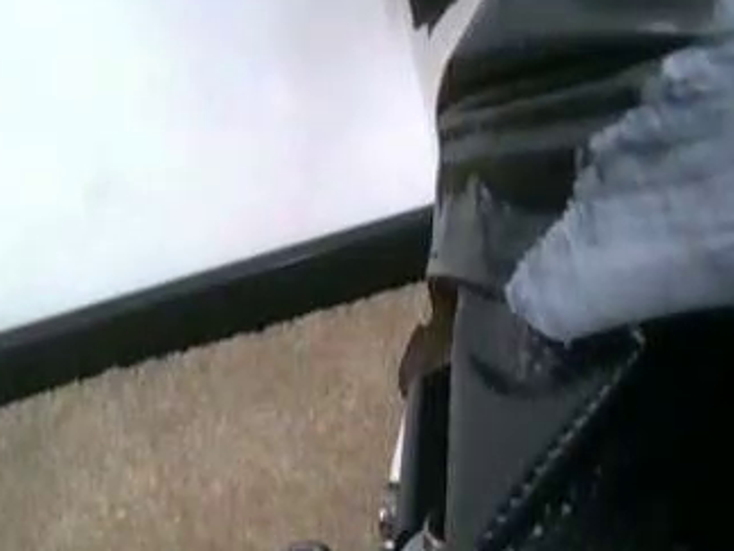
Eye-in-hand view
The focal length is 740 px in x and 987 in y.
Between the spot at (241, 39) and the spot at (515, 520), which is nearer the lens?
A: the spot at (241, 39)
B: the spot at (515, 520)
Answer:
B: the spot at (515, 520)
I'd like the distance from the camera to the spot at (250, 198).
A: 15 cm
B: 27 cm
C: 49 cm
D: 8 cm
Answer:
C: 49 cm
Now find how far the spot at (288, 130) is from the spot at (155, 223).
A: 17 cm
B: 30 cm
C: 51 cm
D: 10 cm
Answer:
D: 10 cm
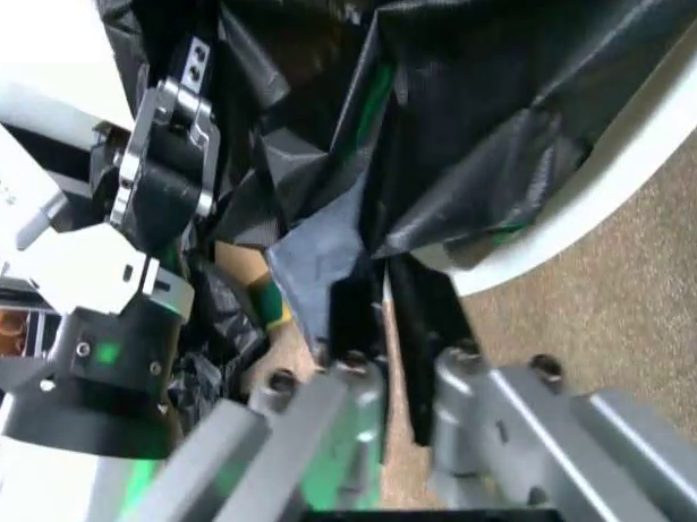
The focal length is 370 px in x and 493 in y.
I'd like the distance from the camera to the spot at (94, 462).
A: 8 cm
B: 14 cm
Answer:
B: 14 cm
Now find how far the spot at (155, 394) is from the spot at (600, 361).
A: 16 cm
B: 40 cm
C: 25 cm
D: 10 cm
Answer:
B: 40 cm
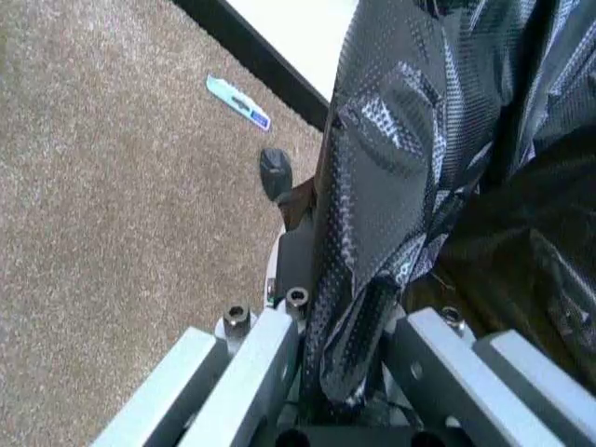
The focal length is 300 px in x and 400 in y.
I'd like the distance from the camera to the bag at (391, 185).
A: 9 cm
B: 13 cm
Answer:
A: 9 cm
Now find how far the bag at (391, 185) is from the spot at (288, 137).
A: 43 cm
B: 92 cm
Answer:
A: 43 cm
